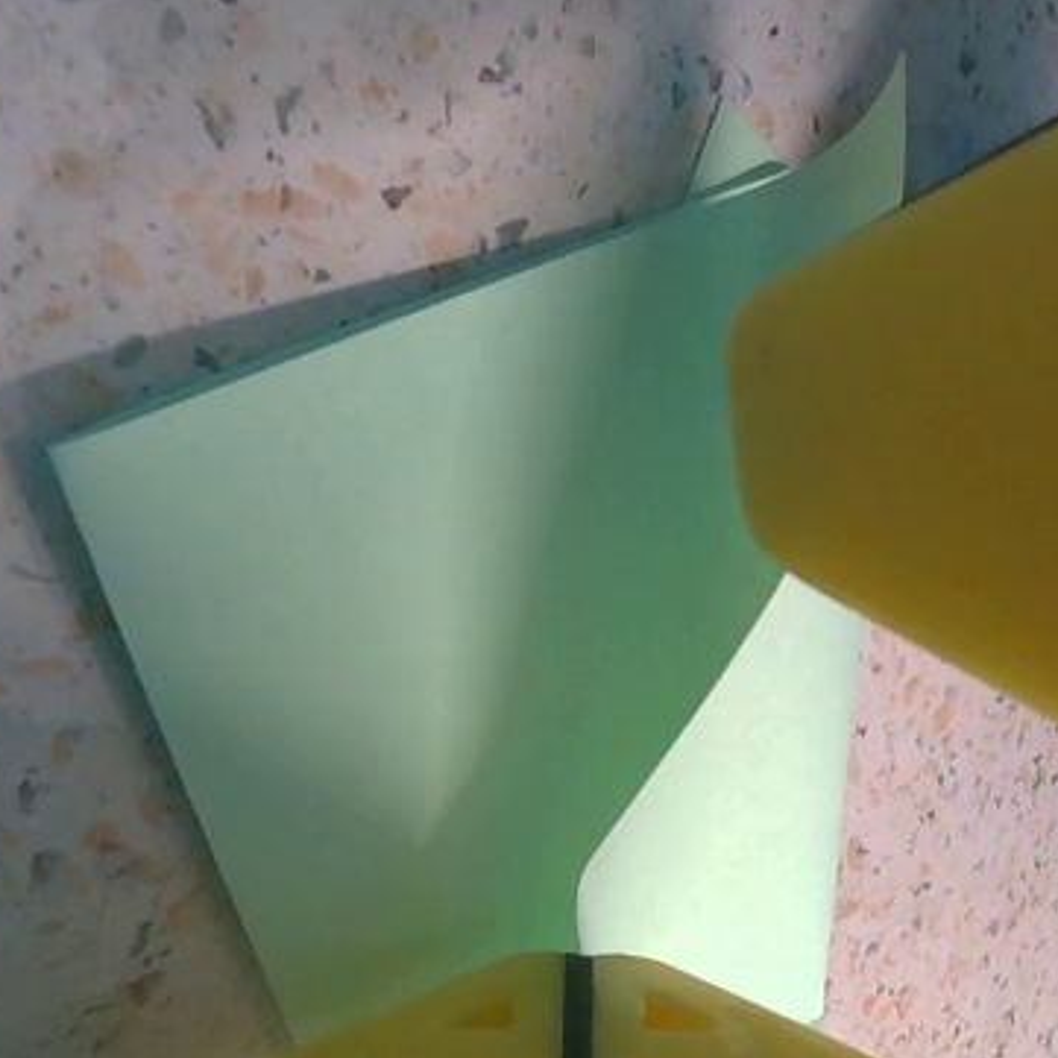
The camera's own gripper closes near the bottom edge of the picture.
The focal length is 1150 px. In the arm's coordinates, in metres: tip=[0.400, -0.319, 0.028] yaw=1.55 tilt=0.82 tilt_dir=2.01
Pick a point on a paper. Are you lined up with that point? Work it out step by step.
Paper: pixel (458, 619)
Going straight down, the gripper lands at: (469, 956)
Gap right in the picture ~ -0.001 m
Gap up in the picture ~ 0.031 m
Picture right, in the arm's axes = (cos(yaw), sin(yaw)) = (cos(1.55), sin(1.55)) = (0.021, 1.000)
Picture up, in the arm's axes = (-sin(yaw), cos(yaw)) = (-1.000, 0.021)
Move = gap right * picture right + gap up * picture up = -0.001 * (0.021, 1.000) + 0.031 * (-1.000, 0.021) = (-0.031, 0.000) m
Goal = tip + move = (0.400, -0.319) + (-0.031, 0.000) = (0.369, -0.319) m
Length of the move = sqrt((-0.031)**2 + 0.000**2) = 0.031 m
Lined up (within 0.02 m)? 0.031 >= 0.02, so no
